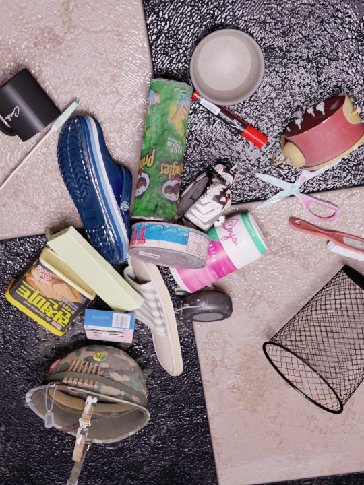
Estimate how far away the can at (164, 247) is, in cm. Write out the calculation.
Opposite edges: (130, 239), (208, 251)
Physical size across the view: about 12.7 cm
Size in pixels = sqrt((208 - 130)^2 + (251 - 239)^2) = 79 px
Focal length: about 620 px
Distance = focal length * physical size / size in pixels = 620 * 12.7 / 79 = 99.7 cm
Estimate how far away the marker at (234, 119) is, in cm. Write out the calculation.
Opposite edges: (193, 92), (265, 144)
Physical size across the view: about 14.7 cm
Size in pixels = sqrt((265 - 193)^2 + (144 - 92)^2) = 89 px
Distance = focal length * physical size / size in pixels = 620 * 14.7 / 89 = 102.4 cm
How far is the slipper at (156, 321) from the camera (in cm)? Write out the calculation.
Opposite edges: (135, 258), (174, 376)
Physical size across the view: about 22.9 cm
Size in pixels = sqrt((174 - 135)^2 + (376 - 258)^2) = 124 px
Distance = focal length * physical size / size in pixels = 620 * 22.9 / 124 = 114.5 cm
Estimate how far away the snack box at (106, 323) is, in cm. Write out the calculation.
Opposite edges: (83, 323), (134, 328)
Physical size across the view: about 9.2 cm
Size in pixels = sqrt((134 - 83)^2 + (328 - 323)^2) = 51 px
Distance = focal length * physical size / size in pixels = 620 * 9.2 / 51 = 111.8 cm
